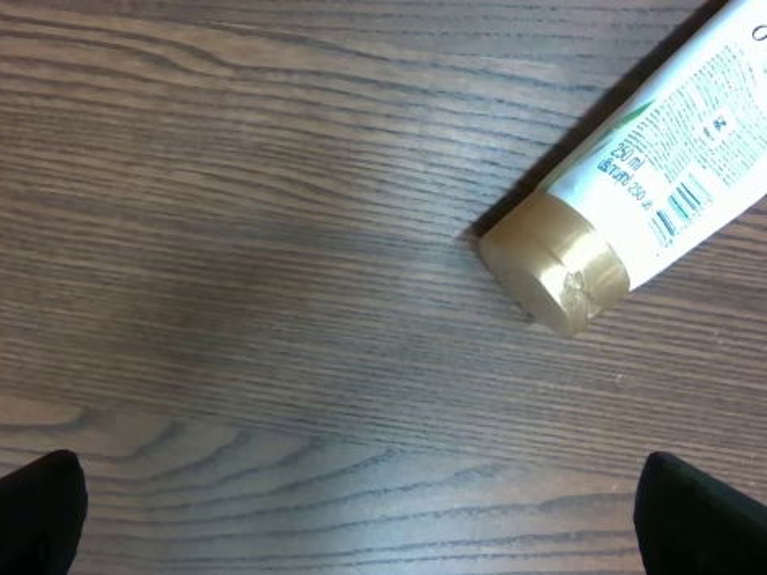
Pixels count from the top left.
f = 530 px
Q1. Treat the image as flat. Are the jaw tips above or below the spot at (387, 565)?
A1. Above.

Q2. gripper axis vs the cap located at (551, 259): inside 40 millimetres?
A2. no

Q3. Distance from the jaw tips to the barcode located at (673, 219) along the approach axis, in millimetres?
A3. Approximately 93 millimetres.

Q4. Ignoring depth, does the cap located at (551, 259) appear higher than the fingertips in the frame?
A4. Yes.

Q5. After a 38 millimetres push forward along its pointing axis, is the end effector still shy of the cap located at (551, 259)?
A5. yes

